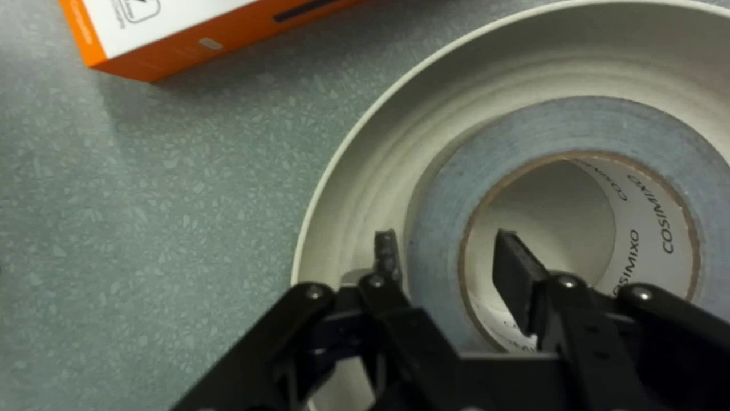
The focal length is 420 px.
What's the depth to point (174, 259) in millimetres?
218 millimetres
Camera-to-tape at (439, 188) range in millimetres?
149 millimetres
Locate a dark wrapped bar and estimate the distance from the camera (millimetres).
Not found
